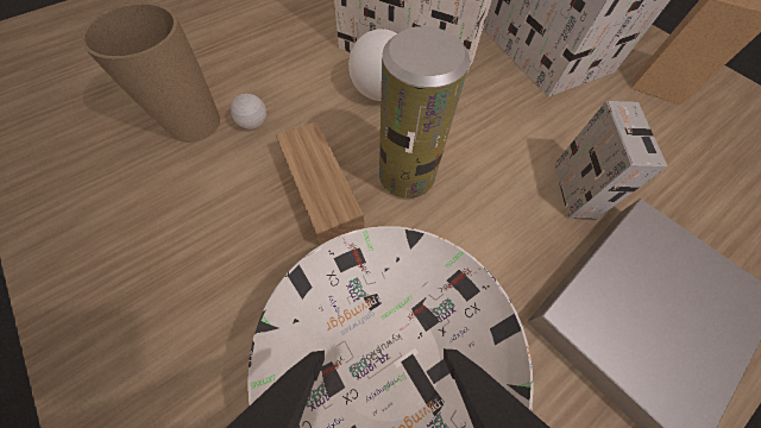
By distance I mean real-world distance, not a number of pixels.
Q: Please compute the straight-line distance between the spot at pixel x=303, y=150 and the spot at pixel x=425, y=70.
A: About 14.4 centimeters
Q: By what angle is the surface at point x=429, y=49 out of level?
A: About 0 deg
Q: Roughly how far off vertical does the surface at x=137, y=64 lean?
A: About 2 deg
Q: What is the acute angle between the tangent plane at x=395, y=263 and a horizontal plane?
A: About 53 deg
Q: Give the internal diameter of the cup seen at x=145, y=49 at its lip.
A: About 6.3 centimeters
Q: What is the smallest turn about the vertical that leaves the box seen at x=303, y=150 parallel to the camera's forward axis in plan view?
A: About 27 deg
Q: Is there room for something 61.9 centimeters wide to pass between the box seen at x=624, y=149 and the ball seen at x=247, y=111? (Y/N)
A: N
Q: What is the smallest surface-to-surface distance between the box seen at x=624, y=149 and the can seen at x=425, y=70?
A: About 11.9 centimeters
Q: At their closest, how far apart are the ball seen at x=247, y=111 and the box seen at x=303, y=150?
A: About 3.4 centimeters
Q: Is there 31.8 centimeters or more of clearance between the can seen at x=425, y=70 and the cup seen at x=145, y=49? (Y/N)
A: N
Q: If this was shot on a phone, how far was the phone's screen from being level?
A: About 27 deg
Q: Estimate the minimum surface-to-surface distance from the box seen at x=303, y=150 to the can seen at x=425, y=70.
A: About 3.2 centimeters
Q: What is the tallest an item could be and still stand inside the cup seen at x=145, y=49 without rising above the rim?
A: About 9.6 centimeters
